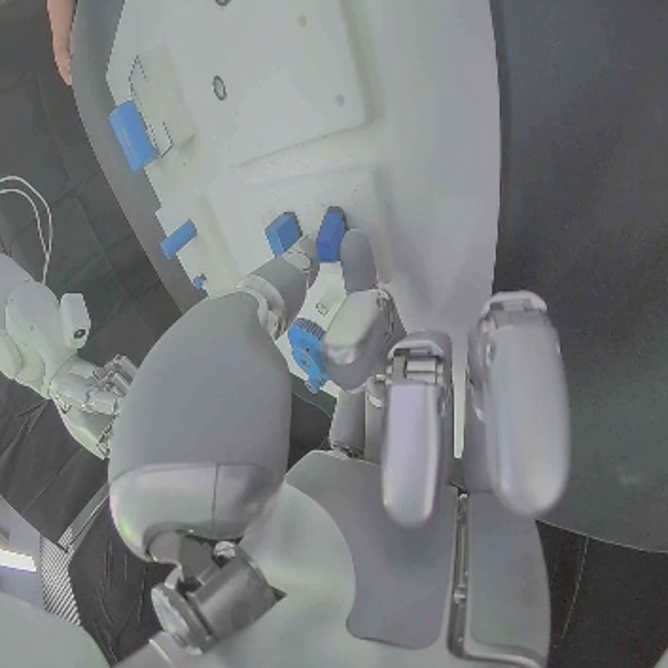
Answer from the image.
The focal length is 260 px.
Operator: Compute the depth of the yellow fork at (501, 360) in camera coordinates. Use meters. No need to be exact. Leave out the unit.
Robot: Not in this picture.
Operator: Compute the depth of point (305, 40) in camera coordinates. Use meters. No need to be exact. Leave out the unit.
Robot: 0.08
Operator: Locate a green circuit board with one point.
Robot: Not in view.
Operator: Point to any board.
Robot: (413, 101)
